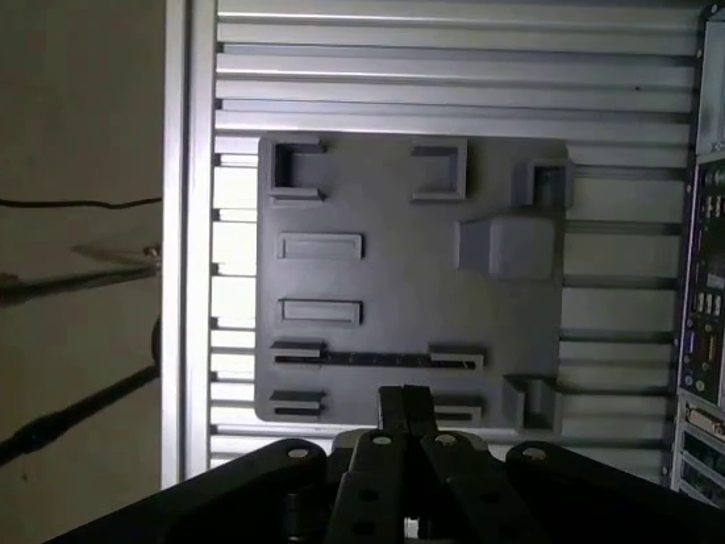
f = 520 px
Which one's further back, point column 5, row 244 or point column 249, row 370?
Point column 5, row 244.

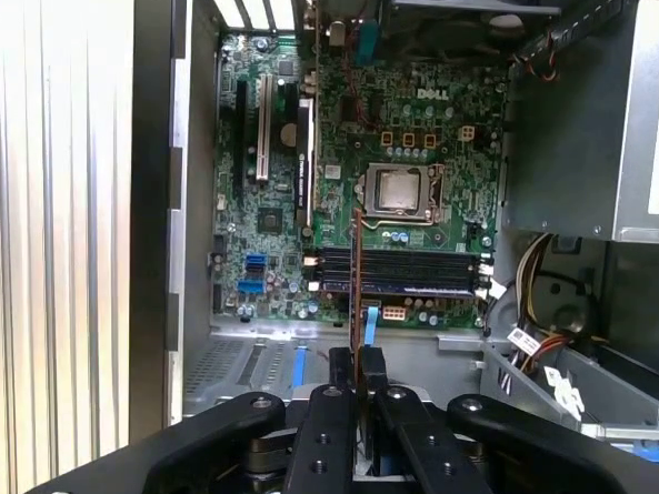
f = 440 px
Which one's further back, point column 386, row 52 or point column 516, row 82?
Point column 516, row 82.

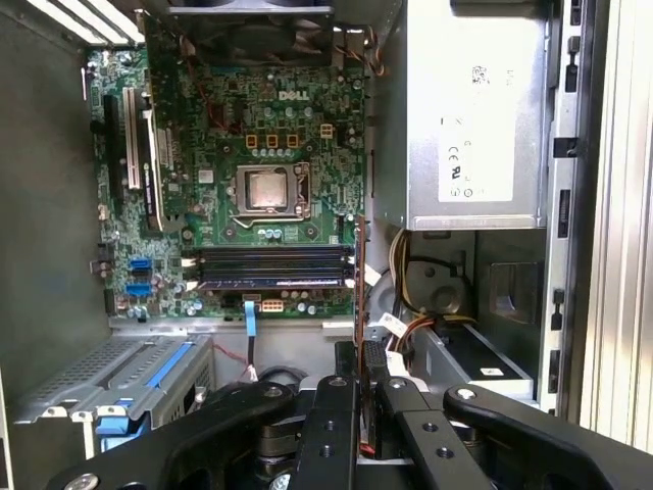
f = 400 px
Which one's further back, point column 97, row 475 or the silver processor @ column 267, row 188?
The silver processor @ column 267, row 188.

